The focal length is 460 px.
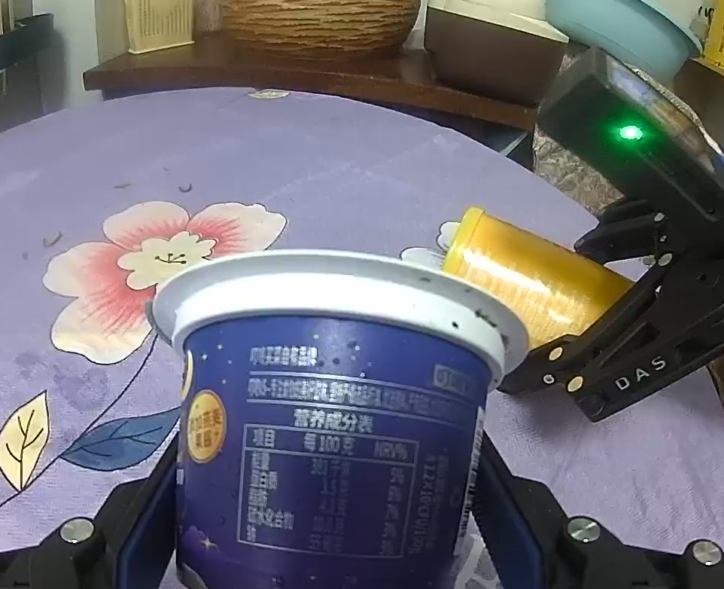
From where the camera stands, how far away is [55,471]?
0.15 meters

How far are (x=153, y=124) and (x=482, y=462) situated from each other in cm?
46.5

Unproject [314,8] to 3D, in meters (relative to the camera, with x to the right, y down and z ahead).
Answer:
(-0.066, -0.447, 0.620)

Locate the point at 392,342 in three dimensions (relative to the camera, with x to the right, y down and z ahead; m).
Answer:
(0.005, 0.008, 0.077)

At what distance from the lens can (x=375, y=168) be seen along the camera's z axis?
38.9 centimetres

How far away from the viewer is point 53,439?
0.17 metres

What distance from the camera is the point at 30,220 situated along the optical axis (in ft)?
0.93

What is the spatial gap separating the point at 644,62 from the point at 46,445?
941mm

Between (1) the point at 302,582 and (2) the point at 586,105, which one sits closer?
(1) the point at 302,582

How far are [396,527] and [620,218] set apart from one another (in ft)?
0.71

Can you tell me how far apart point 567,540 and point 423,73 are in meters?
0.77

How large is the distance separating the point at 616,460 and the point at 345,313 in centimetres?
19.6

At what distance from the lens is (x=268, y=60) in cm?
69.5

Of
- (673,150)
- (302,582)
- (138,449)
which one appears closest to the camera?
(302,582)

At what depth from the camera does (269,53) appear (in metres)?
0.71

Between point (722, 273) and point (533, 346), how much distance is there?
97 mm

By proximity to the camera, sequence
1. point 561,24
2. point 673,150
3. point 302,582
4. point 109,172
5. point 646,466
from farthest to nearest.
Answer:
point 561,24
point 109,172
point 646,466
point 673,150
point 302,582

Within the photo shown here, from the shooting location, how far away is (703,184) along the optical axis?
0.11 m

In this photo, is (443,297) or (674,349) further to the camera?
(674,349)

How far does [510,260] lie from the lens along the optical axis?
20.3 cm

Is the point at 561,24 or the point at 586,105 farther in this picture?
the point at 561,24

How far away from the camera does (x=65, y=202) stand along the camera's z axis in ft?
1.00

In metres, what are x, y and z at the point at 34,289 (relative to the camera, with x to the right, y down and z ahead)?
(-0.198, -0.006, 0.230)
